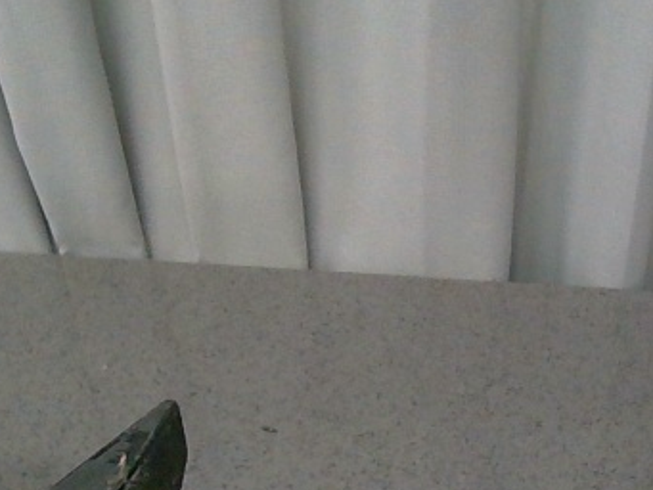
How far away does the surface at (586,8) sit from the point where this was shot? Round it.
20 inches
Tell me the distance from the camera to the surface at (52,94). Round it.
24 inches
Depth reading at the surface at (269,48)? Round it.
22 inches
